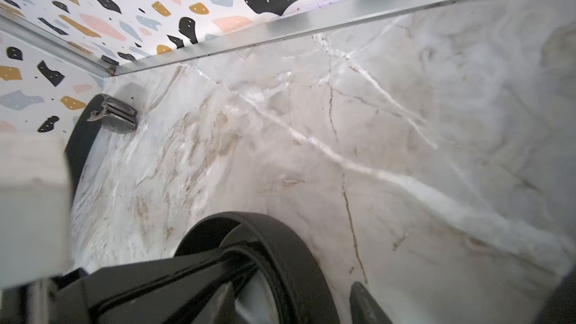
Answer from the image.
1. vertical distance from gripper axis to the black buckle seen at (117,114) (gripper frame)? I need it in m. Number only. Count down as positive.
-0.017
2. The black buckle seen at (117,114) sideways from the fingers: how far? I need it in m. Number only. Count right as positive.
-0.257
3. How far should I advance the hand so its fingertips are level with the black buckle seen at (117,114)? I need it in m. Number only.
0.251
